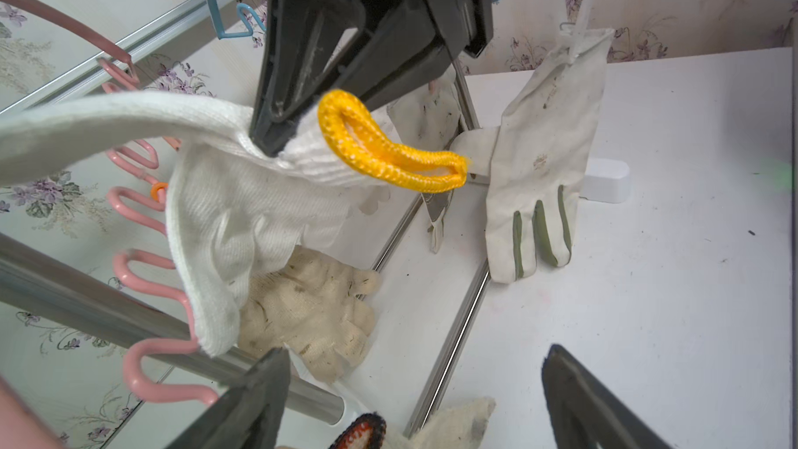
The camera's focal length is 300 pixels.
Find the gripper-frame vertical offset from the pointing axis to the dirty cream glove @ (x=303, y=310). 134 mm down.
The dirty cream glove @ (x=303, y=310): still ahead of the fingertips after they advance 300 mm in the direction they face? Nope.
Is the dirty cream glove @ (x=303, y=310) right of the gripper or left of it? Left.
